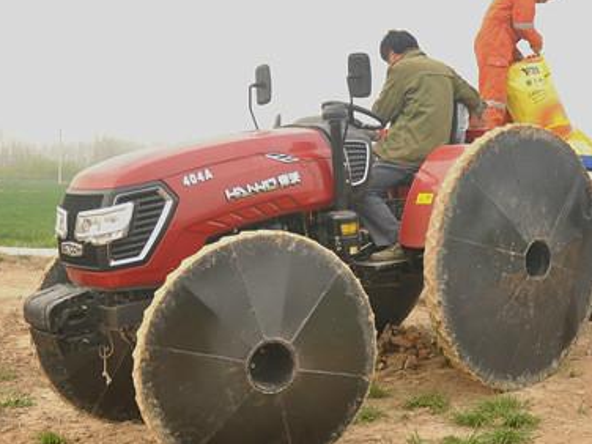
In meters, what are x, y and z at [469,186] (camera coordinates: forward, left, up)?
(5.45, -1.00, 0.20)

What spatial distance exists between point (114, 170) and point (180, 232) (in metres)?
0.47

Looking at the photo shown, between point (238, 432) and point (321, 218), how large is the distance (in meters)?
1.48

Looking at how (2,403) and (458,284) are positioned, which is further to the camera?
(2,403)

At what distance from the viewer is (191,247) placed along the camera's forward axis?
484 centimetres

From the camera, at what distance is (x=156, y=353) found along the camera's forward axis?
4.25 metres

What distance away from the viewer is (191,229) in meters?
4.81

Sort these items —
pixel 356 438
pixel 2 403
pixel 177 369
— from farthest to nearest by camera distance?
pixel 2 403
pixel 356 438
pixel 177 369

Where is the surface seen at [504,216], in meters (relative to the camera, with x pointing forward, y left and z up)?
(5.61, -1.23, 0.03)

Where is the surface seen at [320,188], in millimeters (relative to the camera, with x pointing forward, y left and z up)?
(5390, -139, 189)

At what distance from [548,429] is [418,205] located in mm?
1511

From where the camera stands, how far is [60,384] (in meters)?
5.47

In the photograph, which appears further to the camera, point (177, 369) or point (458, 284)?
point (458, 284)

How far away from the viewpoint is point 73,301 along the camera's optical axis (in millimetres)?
4832

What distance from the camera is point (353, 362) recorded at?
4733 millimetres

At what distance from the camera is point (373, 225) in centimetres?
588

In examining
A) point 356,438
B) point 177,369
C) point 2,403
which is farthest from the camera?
point 2,403

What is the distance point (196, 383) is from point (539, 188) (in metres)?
2.64

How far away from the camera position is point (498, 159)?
5.63m

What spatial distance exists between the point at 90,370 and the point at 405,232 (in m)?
2.02

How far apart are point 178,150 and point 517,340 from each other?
2317 mm

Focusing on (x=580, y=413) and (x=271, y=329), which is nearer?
(x=271, y=329)

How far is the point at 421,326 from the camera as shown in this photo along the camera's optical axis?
25.6ft
